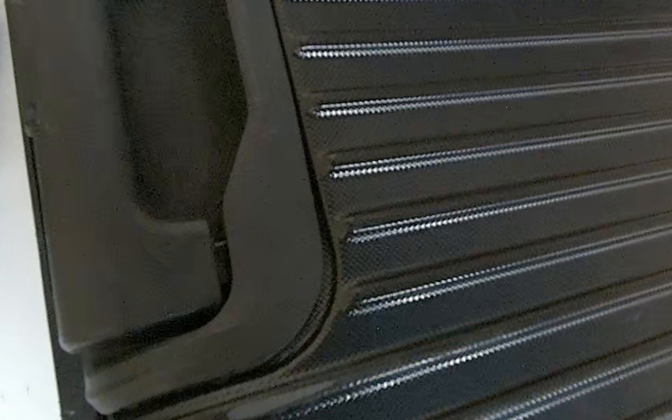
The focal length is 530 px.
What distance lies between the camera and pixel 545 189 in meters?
0.174

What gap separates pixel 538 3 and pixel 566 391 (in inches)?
5.30

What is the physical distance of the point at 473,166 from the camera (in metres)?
0.170

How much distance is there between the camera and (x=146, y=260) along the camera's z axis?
14.8 cm

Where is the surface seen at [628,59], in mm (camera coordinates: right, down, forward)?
(119, -57, 205)

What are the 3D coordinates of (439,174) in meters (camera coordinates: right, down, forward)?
(0.034, -0.010, 0.166)

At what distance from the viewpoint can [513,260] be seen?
0.537 feet

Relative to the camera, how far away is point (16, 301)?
0.325 m

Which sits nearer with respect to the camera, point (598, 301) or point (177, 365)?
point (177, 365)

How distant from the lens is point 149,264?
0.148 m

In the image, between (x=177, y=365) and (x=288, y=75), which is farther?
(x=288, y=75)

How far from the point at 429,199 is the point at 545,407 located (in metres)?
0.069

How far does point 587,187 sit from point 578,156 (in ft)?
0.036

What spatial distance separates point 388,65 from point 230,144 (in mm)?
56

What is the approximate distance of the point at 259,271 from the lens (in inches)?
5.76

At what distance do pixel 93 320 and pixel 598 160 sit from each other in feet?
0.555

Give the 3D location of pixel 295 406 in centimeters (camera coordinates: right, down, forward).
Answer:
(-1.0, 4.8, 13.6)

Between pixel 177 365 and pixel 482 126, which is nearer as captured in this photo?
pixel 177 365

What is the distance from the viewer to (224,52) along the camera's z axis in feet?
0.577

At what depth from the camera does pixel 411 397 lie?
0.144 m
